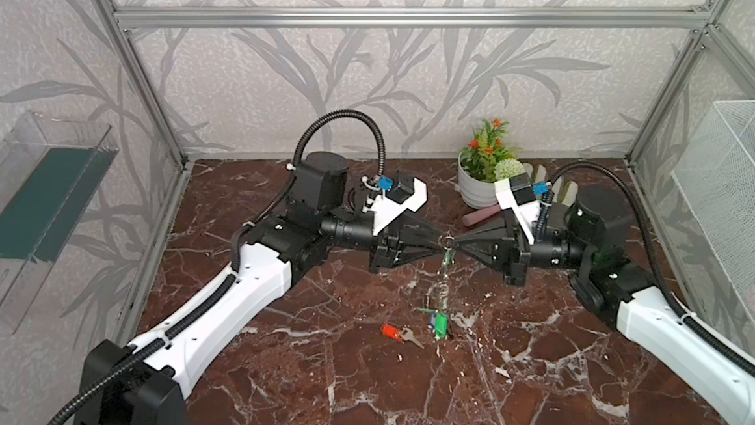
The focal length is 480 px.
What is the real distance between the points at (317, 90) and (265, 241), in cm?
63.6
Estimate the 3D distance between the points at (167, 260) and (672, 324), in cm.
94.9
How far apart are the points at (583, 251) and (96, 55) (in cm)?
96.3
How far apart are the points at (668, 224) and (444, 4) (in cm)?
74.9
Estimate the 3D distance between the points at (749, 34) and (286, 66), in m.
0.93
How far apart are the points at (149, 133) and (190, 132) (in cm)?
9.9
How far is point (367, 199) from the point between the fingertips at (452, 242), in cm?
15.1
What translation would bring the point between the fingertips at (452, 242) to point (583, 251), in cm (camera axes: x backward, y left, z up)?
4.5, -17.0, -0.8
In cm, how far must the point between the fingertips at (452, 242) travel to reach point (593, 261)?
18.7
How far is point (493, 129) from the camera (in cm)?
105.5
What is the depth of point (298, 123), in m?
1.21
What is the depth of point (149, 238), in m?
1.14
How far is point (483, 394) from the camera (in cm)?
85.8
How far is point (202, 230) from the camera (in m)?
1.09
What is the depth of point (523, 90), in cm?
114.8
